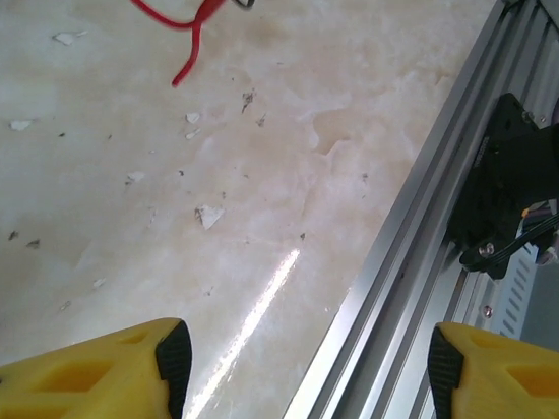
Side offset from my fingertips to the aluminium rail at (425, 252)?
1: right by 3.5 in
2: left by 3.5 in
1
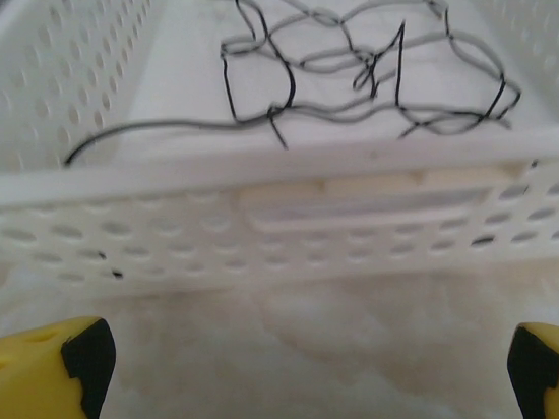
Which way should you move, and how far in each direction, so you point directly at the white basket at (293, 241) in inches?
Left by 0.2 in, then up by 0.1 in
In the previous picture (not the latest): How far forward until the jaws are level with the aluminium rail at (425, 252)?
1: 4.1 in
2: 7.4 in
2
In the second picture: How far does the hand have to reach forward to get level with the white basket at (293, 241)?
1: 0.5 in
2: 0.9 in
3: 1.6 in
3
